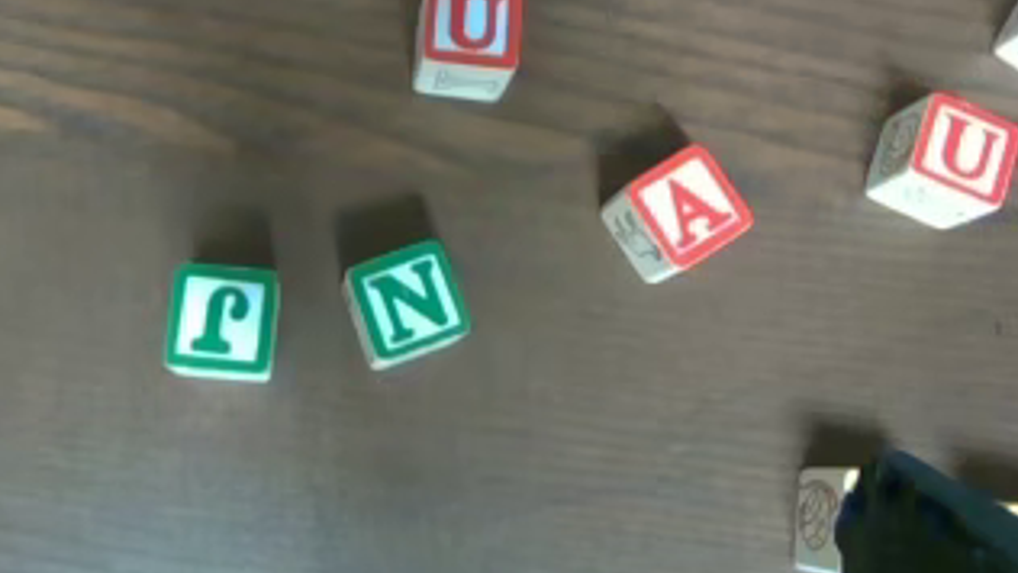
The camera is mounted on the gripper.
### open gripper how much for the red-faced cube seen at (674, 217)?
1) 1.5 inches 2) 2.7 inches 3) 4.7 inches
1

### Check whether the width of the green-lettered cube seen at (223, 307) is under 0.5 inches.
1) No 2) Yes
1

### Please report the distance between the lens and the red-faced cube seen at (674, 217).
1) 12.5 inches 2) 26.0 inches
1

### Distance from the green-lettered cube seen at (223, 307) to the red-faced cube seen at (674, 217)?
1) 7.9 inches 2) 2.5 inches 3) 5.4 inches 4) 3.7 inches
3

